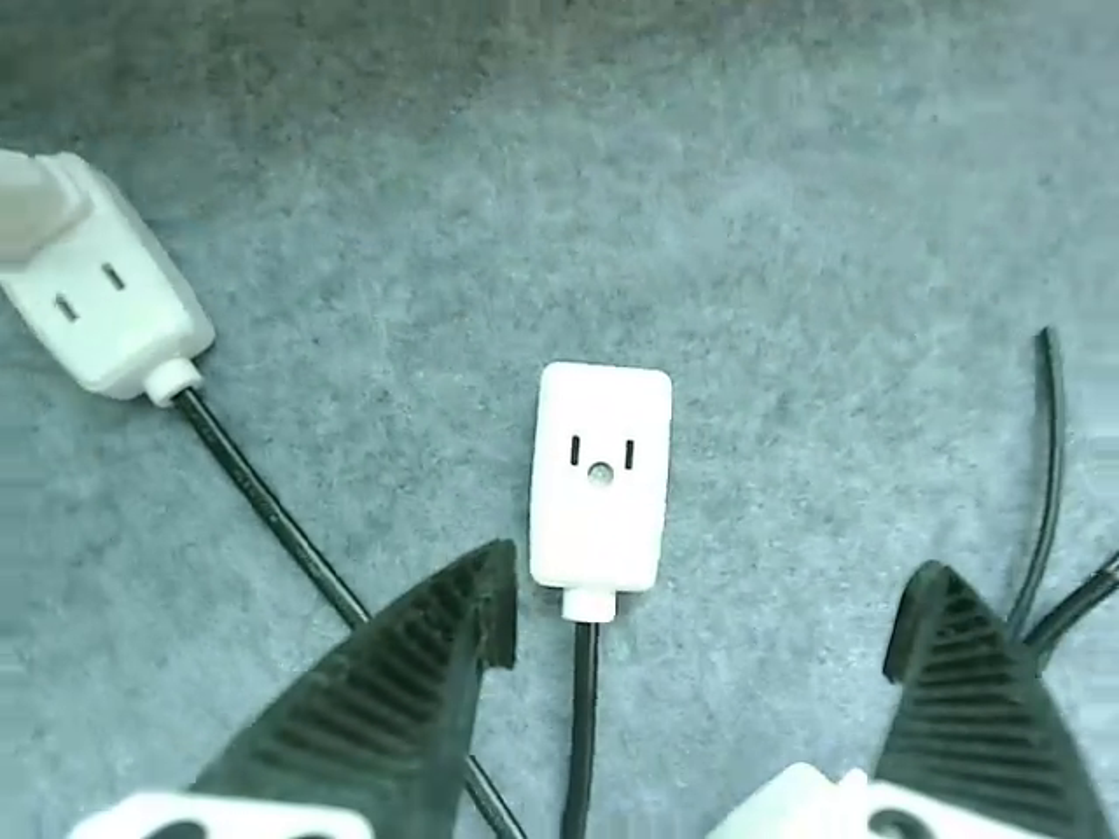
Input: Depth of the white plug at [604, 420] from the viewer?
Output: roughly 17.6 cm
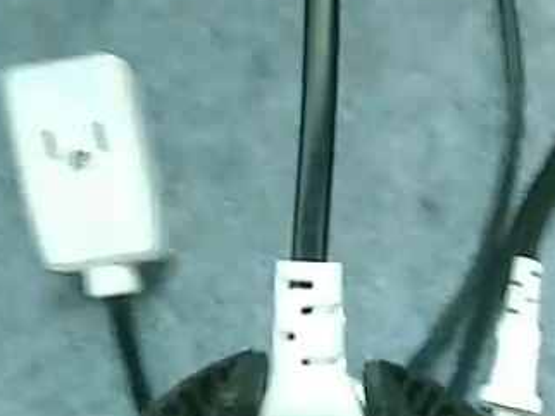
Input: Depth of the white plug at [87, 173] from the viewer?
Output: roughly 17.7 cm
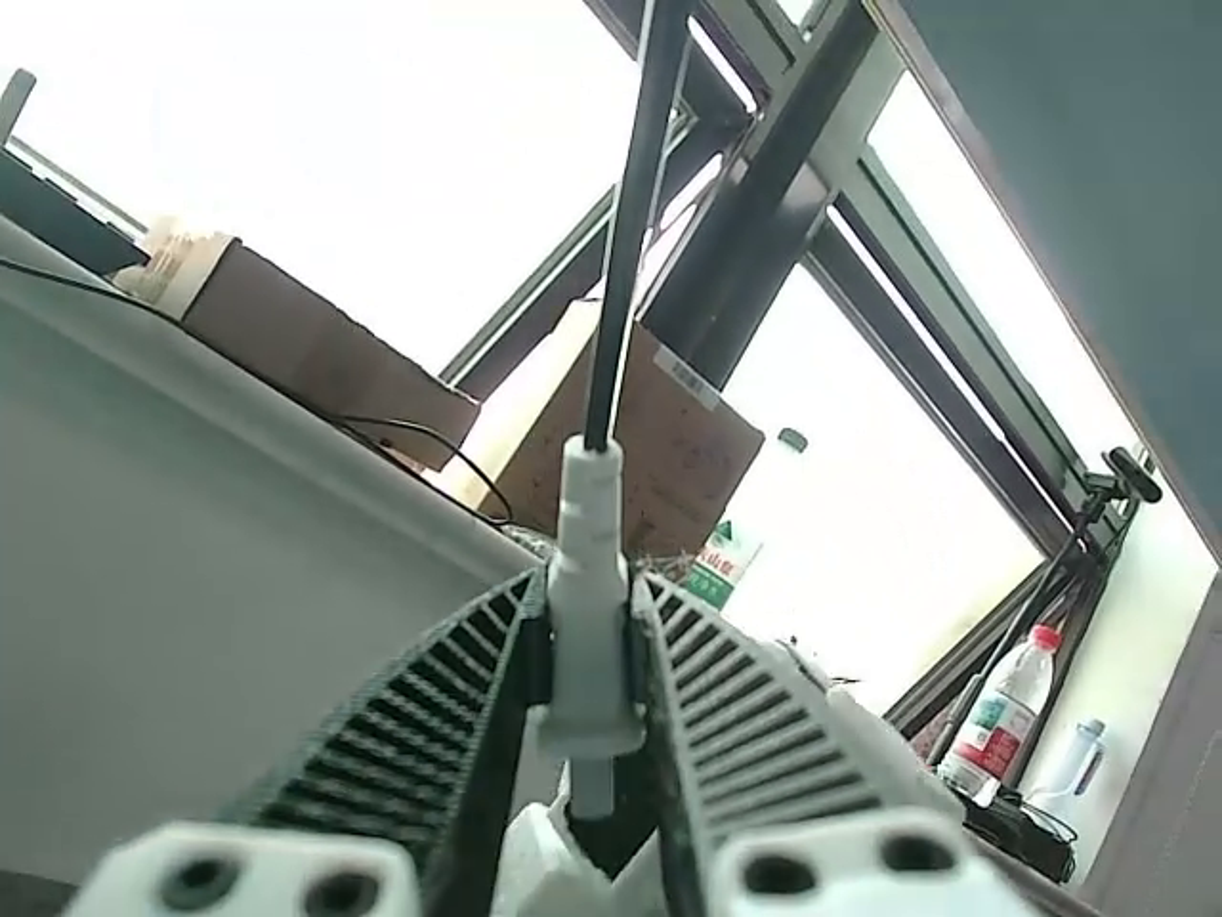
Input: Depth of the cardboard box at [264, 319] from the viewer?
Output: roughly 41.6 cm
